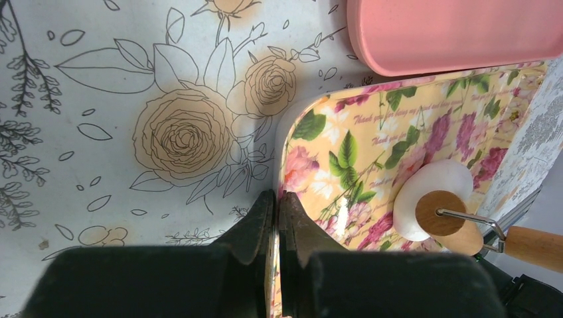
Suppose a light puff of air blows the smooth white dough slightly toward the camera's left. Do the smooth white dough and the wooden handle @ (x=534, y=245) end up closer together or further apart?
further apart
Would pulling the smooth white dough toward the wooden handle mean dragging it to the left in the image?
no
